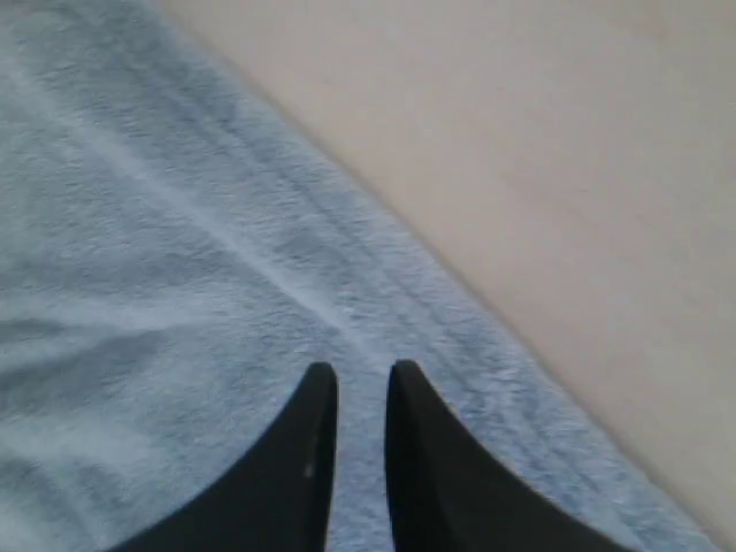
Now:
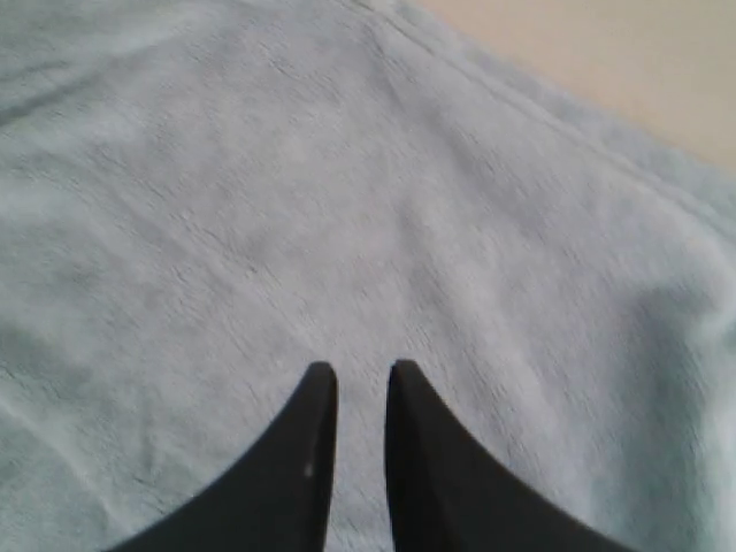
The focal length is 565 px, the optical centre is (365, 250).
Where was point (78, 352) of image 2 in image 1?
out of view
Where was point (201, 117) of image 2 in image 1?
hidden
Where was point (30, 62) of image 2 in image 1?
[39, 324]
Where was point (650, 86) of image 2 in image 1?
out of view
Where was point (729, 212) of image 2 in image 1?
out of view
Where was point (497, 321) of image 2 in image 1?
out of view
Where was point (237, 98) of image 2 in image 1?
hidden
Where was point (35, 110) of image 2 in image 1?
[31, 396]
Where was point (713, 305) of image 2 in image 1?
out of view
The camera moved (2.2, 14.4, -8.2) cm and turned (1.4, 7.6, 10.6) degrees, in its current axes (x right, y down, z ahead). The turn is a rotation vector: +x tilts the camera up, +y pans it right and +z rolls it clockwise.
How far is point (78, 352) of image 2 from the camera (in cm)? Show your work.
Match in image 1: out of view, so can't triangulate
Depth ≈ 24.2 cm
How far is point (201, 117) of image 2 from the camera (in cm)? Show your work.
Match in image 1: hidden, so can't triangulate
Depth ≈ 25.3 cm
